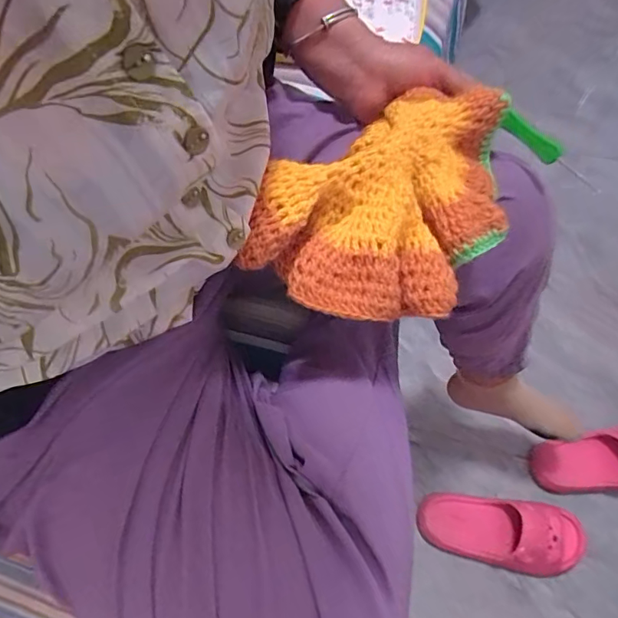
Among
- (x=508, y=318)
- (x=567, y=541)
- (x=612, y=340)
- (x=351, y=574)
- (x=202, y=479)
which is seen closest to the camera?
(x=351, y=574)

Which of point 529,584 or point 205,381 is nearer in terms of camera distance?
point 205,381

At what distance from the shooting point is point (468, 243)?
0.33 m

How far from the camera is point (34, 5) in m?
0.16

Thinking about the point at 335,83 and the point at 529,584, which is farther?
the point at 529,584

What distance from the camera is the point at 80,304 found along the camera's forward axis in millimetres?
252

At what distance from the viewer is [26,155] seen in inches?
6.55

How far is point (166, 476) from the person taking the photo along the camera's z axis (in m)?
0.29

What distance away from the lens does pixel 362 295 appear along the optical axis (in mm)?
315

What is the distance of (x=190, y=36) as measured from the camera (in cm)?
20.5

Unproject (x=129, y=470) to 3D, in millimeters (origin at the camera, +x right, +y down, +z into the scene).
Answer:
(-110, 99, 291)

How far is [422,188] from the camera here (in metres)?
0.35

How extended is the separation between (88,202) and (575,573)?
1.04 metres

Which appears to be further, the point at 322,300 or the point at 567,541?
the point at 567,541

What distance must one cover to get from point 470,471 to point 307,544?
29.91 inches

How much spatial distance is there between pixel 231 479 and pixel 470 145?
325mm

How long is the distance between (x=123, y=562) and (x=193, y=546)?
4.1 centimetres

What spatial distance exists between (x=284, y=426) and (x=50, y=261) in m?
0.19

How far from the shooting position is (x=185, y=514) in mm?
272

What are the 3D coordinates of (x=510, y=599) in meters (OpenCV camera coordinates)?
(0.355, 0.512, 0.840)

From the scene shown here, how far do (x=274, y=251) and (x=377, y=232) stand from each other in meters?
0.07

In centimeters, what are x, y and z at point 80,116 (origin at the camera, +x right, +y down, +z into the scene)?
(-8.7, -7.3, 18.1)

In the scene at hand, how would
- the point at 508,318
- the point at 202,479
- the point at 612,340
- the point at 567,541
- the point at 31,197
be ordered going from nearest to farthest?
the point at 31,197 < the point at 202,479 < the point at 508,318 < the point at 567,541 < the point at 612,340
